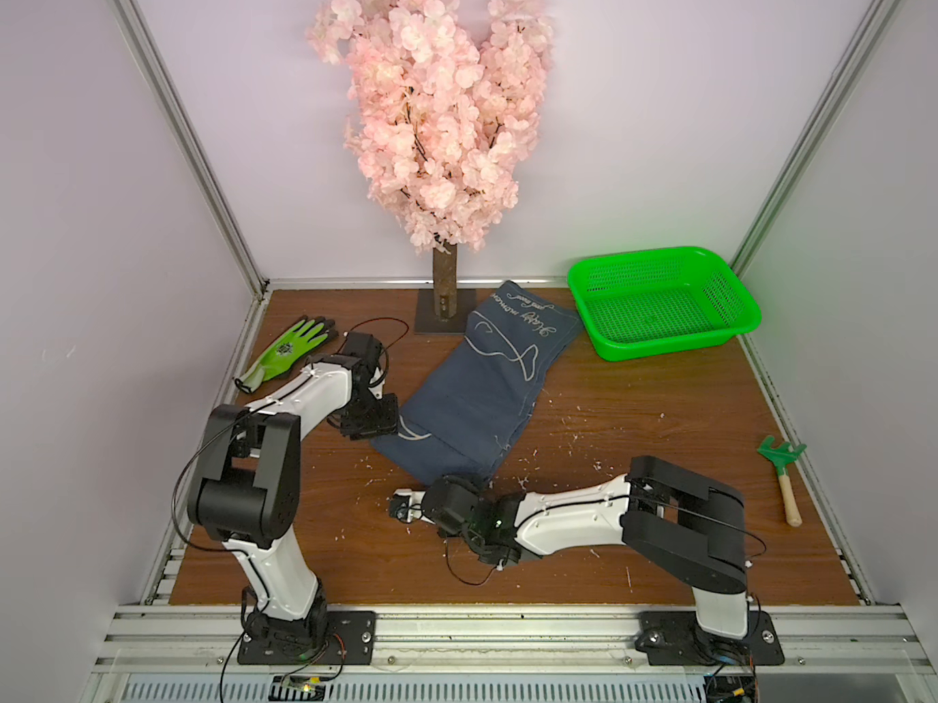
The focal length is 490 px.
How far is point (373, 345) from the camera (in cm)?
82.9
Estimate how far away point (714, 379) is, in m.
1.06
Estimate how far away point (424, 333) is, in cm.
113.1
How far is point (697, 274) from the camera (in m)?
1.17
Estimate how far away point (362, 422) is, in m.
0.83
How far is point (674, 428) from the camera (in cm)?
97.1
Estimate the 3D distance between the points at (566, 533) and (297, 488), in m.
0.31
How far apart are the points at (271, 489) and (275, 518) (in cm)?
3.1
